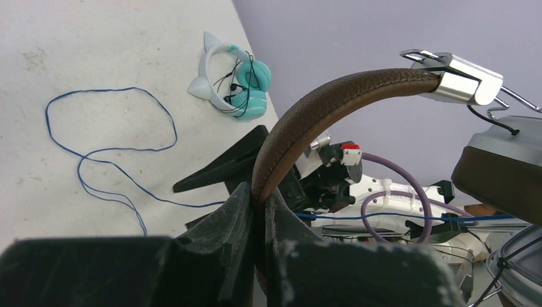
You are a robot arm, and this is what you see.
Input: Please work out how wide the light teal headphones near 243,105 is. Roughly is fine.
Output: ~17 centimetres
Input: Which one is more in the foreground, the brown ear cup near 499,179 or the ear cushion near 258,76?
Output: the brown ear cup
